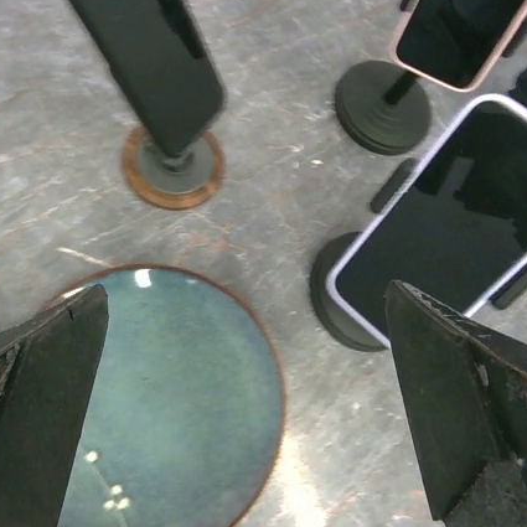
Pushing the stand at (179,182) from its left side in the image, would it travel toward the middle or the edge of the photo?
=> The middle.
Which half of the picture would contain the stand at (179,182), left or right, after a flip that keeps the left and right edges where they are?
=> Left.
